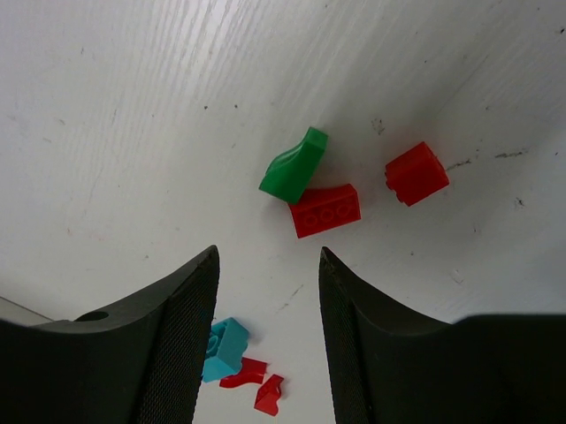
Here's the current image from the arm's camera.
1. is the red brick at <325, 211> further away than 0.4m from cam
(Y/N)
N
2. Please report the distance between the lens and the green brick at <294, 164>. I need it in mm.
That's 150mm.
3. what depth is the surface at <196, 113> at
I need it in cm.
Around 16.0cm.
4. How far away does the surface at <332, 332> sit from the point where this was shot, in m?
Roughly 0.108m from the viewpoint.
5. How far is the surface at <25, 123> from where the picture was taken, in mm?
The surface at <25, 123> sits about 179mm away.
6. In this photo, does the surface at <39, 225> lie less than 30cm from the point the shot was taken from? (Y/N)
Y
